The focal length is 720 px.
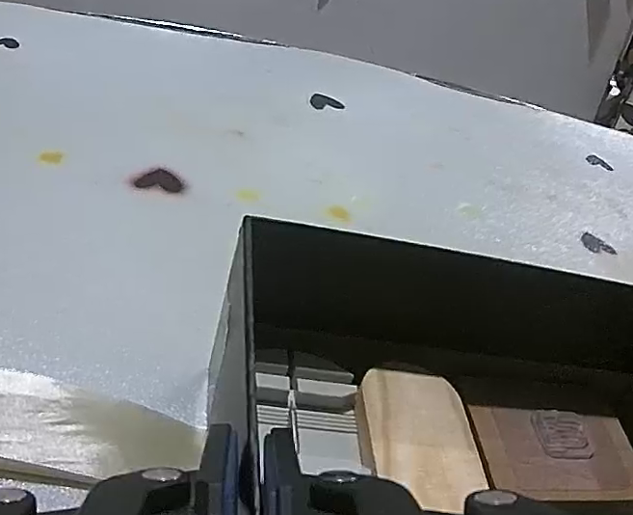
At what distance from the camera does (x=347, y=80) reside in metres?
0.589

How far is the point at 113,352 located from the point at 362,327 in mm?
95

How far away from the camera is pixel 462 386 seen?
10.83 inches

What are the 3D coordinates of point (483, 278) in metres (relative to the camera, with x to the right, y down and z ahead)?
(0.061, 0.007, 0.261)

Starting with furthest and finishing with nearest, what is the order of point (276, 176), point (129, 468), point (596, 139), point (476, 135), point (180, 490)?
point (596, 139) → point (476, 135) → point (276, 176) → point (129, 468) → point (180, 490)

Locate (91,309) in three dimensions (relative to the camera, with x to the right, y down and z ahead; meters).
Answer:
(-0.091, 0.021, 0.281)

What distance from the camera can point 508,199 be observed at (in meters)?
0.482

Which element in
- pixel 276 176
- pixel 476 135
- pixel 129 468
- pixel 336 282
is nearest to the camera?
pixel 129 468

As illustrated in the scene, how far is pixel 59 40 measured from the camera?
1.702 feet

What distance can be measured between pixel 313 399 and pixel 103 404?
0.234 ft

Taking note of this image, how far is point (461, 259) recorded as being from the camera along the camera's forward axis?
0.838 feet

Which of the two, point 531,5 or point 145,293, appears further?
point 531,5

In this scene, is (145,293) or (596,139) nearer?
(145,293)

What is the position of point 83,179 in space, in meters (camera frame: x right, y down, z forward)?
(-0.121, -0.041, 0.360)

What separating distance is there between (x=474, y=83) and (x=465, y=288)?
1068mm

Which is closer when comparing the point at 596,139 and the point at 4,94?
the point at 4,94

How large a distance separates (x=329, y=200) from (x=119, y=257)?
0.138 meters

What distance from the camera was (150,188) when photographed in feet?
1.217

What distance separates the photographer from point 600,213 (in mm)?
510

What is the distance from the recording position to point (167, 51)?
547 millimetres

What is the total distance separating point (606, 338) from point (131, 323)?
19.7cm

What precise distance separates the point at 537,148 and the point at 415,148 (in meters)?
0.139

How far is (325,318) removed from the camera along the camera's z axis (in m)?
0.262
